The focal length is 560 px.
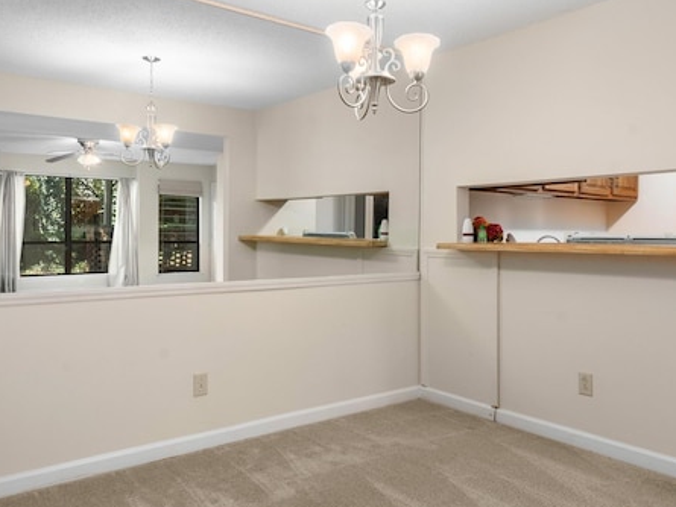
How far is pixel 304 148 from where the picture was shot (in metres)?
4.01

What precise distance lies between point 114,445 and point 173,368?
0.44 metres

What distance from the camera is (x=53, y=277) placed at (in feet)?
9.26

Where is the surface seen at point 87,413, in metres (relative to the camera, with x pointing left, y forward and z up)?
(1.17, 2.66, -0.75)

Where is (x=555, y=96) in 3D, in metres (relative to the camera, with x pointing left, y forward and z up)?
(-1.18, 2.97, 0.85)

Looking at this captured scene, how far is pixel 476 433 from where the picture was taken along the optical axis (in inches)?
125

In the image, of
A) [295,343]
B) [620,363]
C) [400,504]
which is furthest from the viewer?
[295,343]

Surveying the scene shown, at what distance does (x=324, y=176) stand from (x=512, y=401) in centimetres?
203

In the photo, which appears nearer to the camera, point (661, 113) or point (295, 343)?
point (661, 113)

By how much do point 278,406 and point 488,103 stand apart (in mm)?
2171

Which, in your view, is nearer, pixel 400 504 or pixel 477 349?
pixel 400 504

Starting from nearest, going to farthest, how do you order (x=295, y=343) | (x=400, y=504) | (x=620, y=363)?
(x=400, y=504), (x=620, y=363), (x=295, y=343)

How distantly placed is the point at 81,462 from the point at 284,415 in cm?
108

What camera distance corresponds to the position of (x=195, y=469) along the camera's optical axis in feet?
8.90

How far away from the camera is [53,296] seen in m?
2.56

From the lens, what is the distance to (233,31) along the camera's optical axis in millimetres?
3163

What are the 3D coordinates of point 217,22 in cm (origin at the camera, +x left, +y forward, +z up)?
(65, 307, 127)

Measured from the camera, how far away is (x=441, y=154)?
3.62m

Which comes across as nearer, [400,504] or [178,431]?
[400,504]

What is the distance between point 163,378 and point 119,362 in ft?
0.78

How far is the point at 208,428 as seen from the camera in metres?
3.00

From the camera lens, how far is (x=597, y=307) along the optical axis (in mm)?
2872

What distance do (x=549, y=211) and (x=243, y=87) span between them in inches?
92.9
